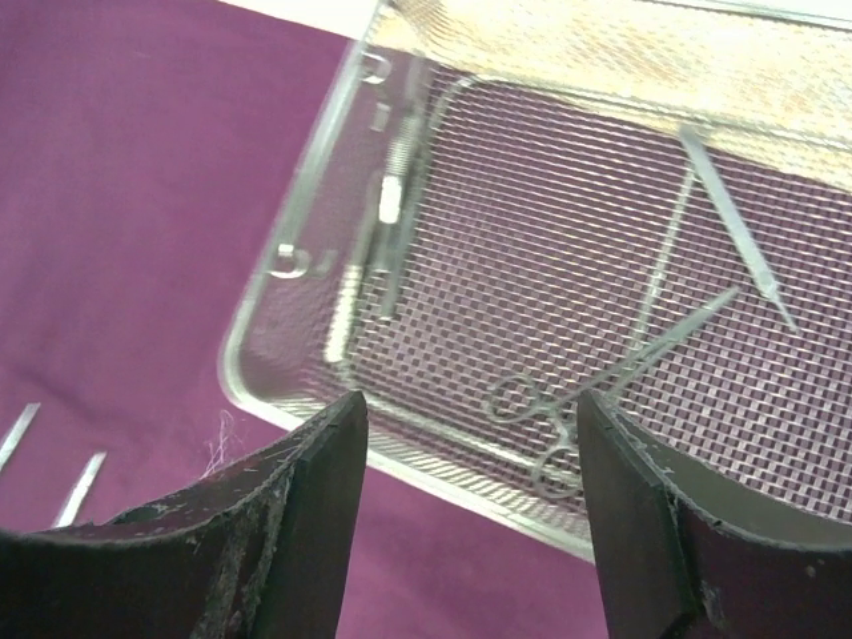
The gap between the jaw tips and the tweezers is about 8.3 inches.
